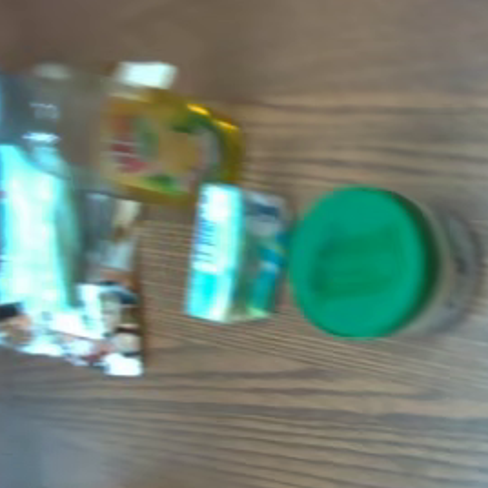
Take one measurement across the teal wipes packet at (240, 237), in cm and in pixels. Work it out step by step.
Physical span ≈ 7.6 cm
Endpoints: (230, 321), (247, 190)
Apparent span = √((247 − 230)² + (321 − 190)²) = 132 px
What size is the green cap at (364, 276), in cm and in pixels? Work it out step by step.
Physical span ≈ 6.2 cm
Endpoints: (364, 188), (364, 335)
Apparent span = 335 − 188 = 147 px
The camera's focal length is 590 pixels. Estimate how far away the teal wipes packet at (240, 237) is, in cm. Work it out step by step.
Distance = focal length × physical span ÷ apparent span = 590 × 7.6 ÷ 132 = 34.0 cm
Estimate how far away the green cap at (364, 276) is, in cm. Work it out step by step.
Distance = focal length × physical span ÷ apparent span = 590 × 6.2 ÷ 147 = 24.9 cm
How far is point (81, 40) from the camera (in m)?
0.450
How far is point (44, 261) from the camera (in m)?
0.399
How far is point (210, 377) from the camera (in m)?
0.402
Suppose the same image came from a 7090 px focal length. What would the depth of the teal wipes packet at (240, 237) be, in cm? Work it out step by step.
Distance = focal length × physical span ÷ apparent span = 7090 × 7.6 ÷ 132 = 408.2 cm
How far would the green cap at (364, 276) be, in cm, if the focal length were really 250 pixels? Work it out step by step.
Distance = focal length × physical span ÷ apparent span = 250 × 6.2 ÷ 147 = 10.5 cm
